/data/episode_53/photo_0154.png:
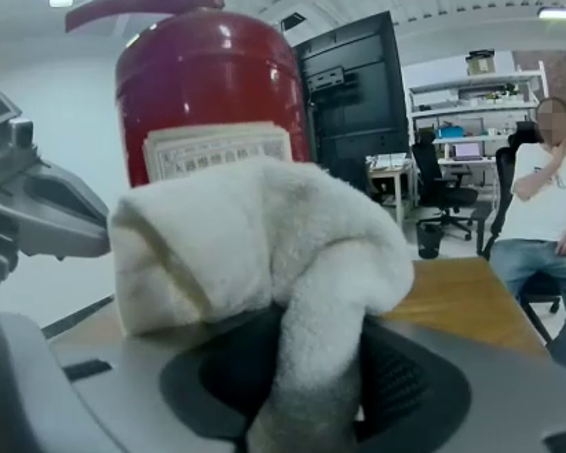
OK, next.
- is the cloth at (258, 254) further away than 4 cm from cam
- Yes
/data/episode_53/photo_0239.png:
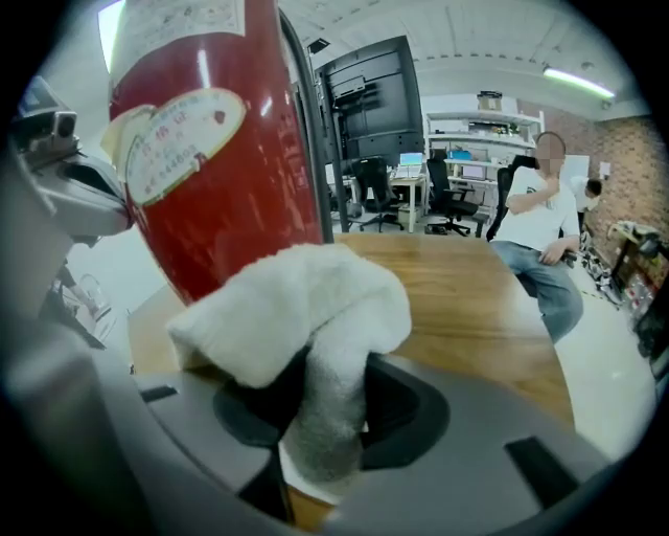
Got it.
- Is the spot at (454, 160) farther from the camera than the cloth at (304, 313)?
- Yes
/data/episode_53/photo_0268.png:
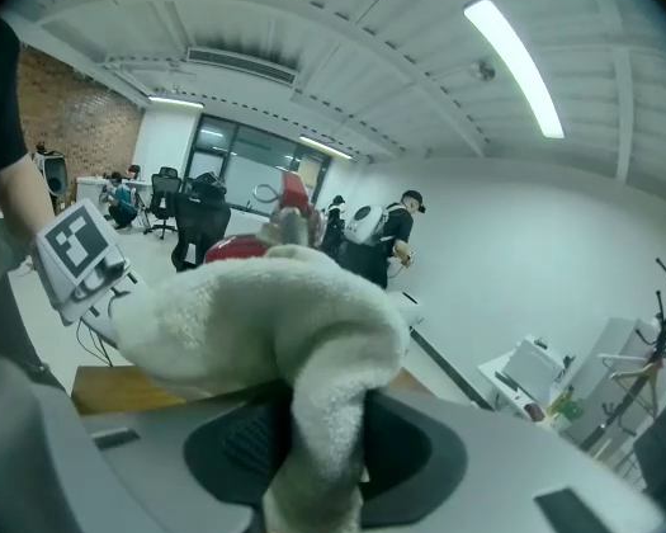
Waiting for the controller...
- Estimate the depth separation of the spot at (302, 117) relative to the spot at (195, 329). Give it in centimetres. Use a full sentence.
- The extra depth of the spot at (302, 117) over the spot at (195, 329) is 335.3 cm.
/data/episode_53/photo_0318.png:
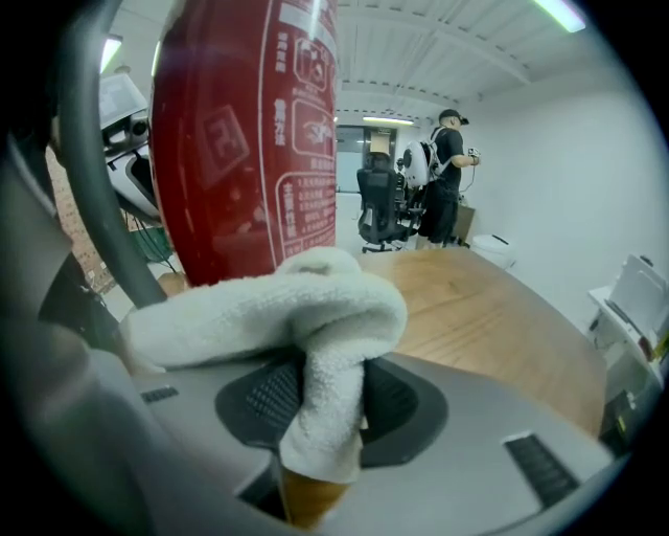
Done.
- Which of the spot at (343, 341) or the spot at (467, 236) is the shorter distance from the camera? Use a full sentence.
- Comparing the spot at (343, 341) and the spot at (467, 236), the smaller distance from the camera belongs to the spot at (343, 341).
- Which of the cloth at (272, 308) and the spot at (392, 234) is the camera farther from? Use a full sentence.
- Measured from the camera, the farther of the cloth at (272, 308) and the spot at (392, 234) is the spot at (392, 234).
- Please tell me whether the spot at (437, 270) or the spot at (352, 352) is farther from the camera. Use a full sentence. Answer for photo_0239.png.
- Of the spot at (437, 270) and the spot at (352, 352), the camera is farther from the spot at (437, 270).
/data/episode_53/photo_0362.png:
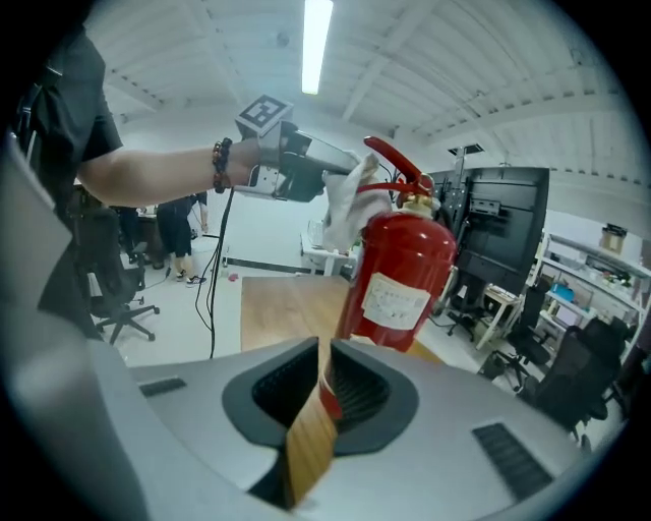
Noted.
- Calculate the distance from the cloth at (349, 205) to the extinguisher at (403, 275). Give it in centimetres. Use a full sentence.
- The 3D distance between the cloth at (349, 205) and the extinguisher at (403, 275) comes to 10.2 cm.
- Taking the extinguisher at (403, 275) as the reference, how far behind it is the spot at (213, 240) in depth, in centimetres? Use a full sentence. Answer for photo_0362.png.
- The difference in camera distance, the spot at (213, 240) minus the extinguisher at (403, 275), is 186.0 cm.
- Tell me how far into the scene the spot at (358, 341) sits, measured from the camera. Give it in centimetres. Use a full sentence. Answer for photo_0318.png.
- Looking through the camera, the spot at (358, 341) is about 8.1 cm away.
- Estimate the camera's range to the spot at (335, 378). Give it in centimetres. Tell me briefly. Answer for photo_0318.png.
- The spot at (335, 378) sits 7.5 cm from the camera.
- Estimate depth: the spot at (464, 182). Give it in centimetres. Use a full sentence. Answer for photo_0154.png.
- From the look of it, the spot at (464, 182) is 190.6 cm from the camera.
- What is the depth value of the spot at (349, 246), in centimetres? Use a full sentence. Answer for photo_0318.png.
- In camera coordinates, the spot at (349, 246) has a depth of 239.8 cm.
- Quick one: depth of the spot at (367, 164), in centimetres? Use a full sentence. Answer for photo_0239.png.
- Relative to the camera, the spot at (367, 164) sits at a depth of 181.5 cm.
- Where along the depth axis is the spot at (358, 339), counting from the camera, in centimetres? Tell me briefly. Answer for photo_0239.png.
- The spot at (358, 339) is at a depth of 8.3 cm.
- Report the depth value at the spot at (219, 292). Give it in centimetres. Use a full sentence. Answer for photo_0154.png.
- From the look of it, the spot at (219, 292) is 8.2 cm from the camera.
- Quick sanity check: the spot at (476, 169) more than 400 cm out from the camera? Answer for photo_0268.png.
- No
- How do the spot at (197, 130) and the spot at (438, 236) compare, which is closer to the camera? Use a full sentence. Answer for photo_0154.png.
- Comparing the spot at (197, 130) and the spot at (438, 236), the smaller distance from the camera belongs to the spot at (197, 130).
